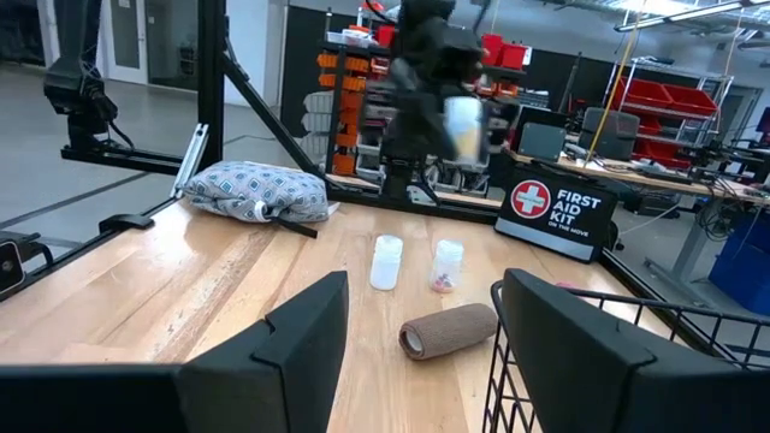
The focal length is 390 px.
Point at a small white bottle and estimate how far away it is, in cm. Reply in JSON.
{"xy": [389, 247], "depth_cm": 46.0}
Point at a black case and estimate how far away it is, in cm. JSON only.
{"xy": [560, 218], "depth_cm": 65.3}
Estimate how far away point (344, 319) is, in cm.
9.7
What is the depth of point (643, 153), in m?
3.369
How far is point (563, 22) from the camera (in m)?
4.577
